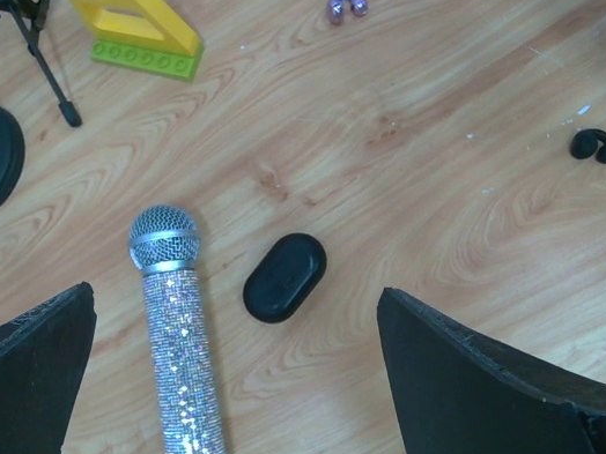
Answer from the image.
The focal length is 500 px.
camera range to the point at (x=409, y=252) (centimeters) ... 34.7
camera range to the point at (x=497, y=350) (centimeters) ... 10.2
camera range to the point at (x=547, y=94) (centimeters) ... 35.5
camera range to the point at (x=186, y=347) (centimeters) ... 31.6
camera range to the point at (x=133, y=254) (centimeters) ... 33.1
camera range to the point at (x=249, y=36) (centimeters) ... 39.8
